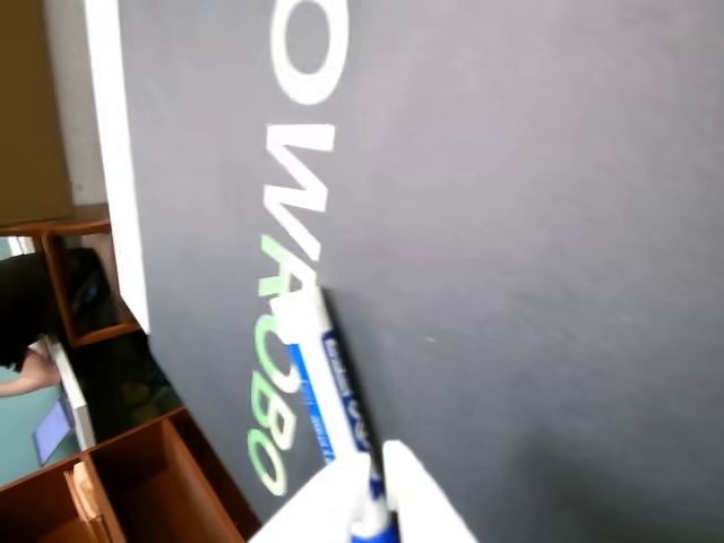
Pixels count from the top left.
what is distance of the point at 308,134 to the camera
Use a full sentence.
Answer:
The camera depth at the point at 308,134 is 13.9 cm.
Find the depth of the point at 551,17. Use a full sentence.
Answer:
In camera coordinates, the point at 551,17 has a depth of 7.8 cm.
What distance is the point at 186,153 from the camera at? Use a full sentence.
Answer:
The camera is separated from the point at 186,153 by 21.6 cm.
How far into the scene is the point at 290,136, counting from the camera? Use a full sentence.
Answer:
Along the camera's viewing axis, the point at 290,136 is 14.7 cm out.
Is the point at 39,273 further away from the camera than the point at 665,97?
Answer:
yes
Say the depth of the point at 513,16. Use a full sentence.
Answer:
Along the camera's viewing axis, the point at 513,16 is 8.3 cm out.
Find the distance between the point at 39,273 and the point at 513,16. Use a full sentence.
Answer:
The direct distance between the point at 39,273 and the point at 513,16 works out to 194.4 cm.
